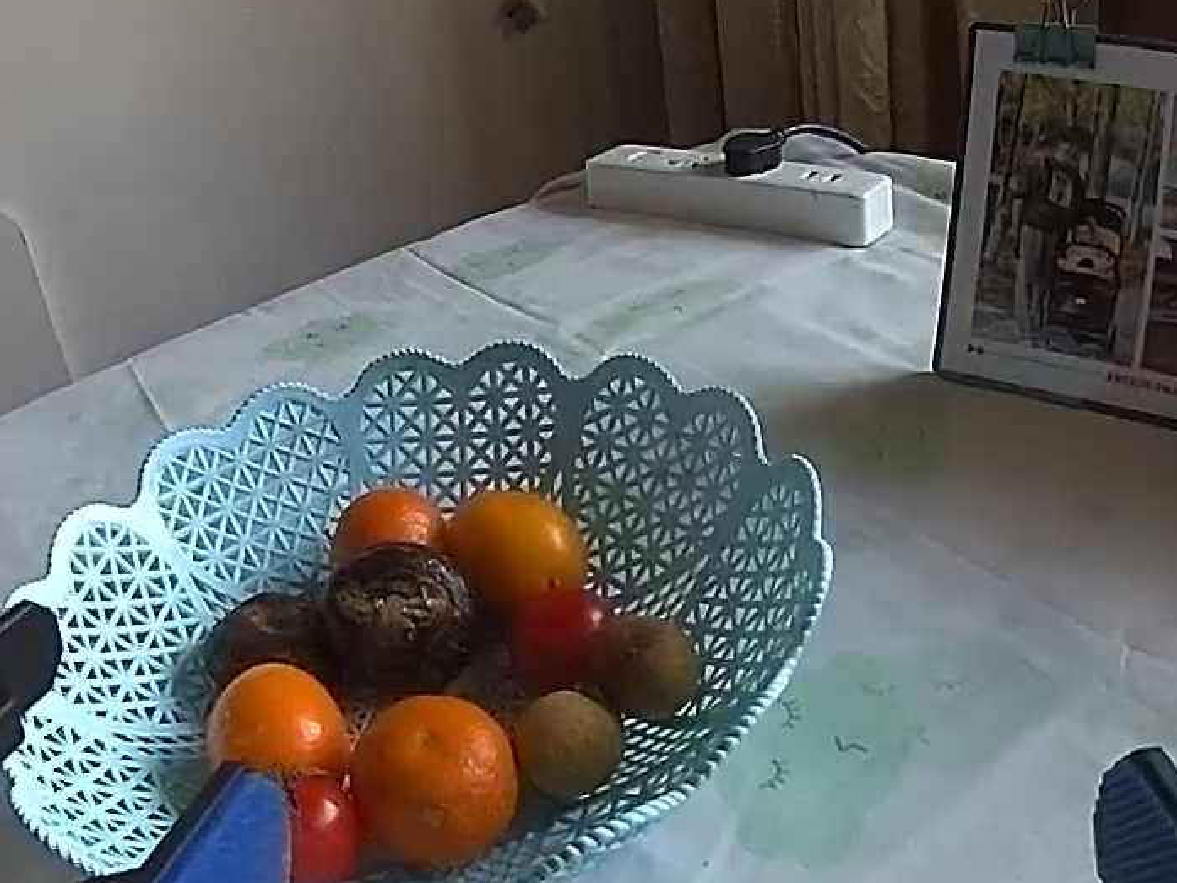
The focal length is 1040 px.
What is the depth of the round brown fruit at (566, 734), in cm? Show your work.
Real size: about 2.5 cm
Edge pixels: (555, 693), (584, 795)
Size in the image = sqrt((584 - 555)^2 + (795 - 693)^2) = 106 px
Depth = focal length * real size / size in the image = 1040 * 2.5 / 106 = 24.5 cm
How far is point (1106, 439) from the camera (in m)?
0.367
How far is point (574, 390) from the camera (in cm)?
32.8
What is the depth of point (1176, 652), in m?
0.272
